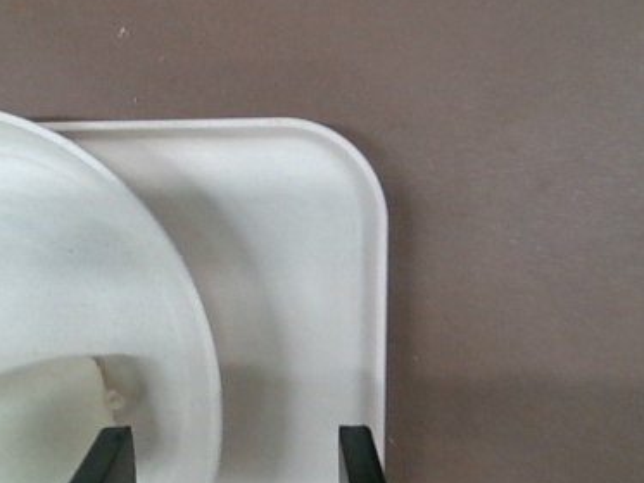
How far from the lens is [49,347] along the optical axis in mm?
240

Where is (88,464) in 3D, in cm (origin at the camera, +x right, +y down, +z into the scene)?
(-4.9, 4.7, 13.7)

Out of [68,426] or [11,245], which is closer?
[68,426]

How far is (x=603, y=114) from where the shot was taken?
222 mm

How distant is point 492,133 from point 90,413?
0.163 m

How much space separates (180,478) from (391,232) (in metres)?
0.114

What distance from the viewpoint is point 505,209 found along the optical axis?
226mm

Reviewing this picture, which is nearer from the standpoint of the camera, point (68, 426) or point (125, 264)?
point (68, 426)

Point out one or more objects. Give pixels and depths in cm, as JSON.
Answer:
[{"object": "tray", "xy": [292, 247], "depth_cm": 22.9}, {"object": "bun", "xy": [16, 428], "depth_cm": 20.9}]

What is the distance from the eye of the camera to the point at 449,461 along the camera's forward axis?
0.231 meters

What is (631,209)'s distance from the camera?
0.222 m

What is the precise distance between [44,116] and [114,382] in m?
0.101

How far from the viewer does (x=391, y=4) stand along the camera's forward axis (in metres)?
0.227

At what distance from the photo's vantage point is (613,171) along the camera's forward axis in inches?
8.74

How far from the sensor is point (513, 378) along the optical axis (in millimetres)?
228

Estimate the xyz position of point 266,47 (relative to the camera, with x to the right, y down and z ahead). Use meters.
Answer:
(-0.019, -0.068, 0.231)

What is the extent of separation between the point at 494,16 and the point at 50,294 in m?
0.183
